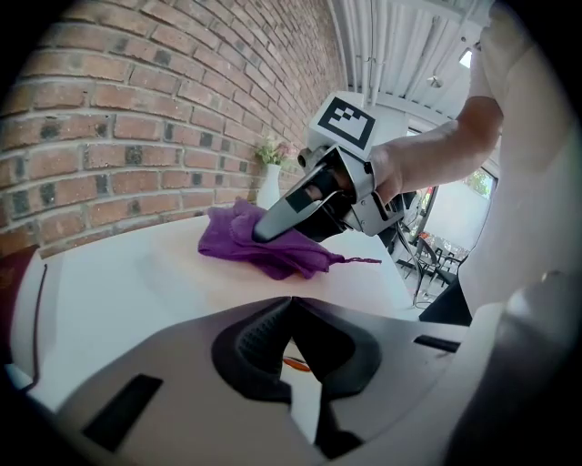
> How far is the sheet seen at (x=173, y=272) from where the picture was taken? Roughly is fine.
The sheet seen at (x=173, y=272) sits about 7 inches away.
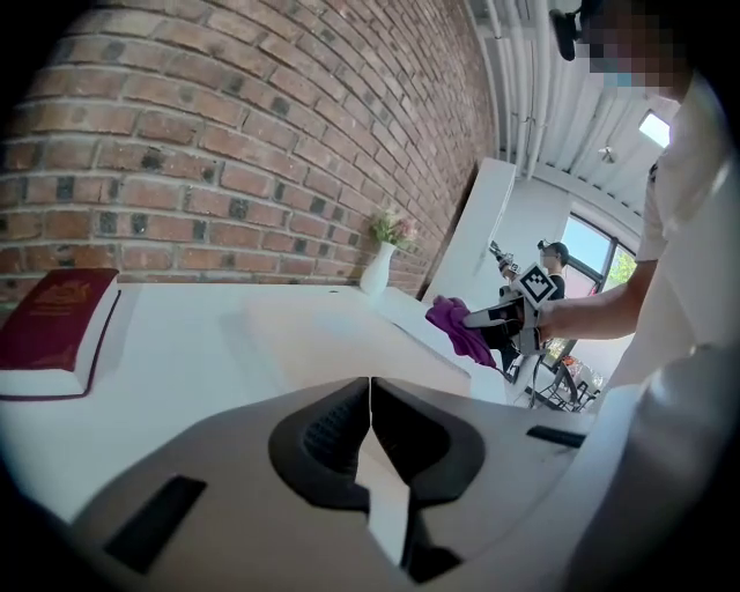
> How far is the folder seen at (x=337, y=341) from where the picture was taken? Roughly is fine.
The folder seen at (x=337, y=341) sits about 14 inches away.
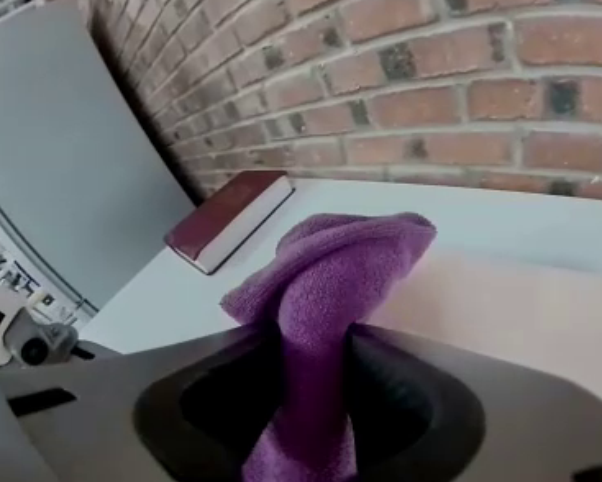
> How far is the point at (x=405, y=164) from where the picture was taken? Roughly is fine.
The point at (x=405, y=164) sits about 13 inches away.
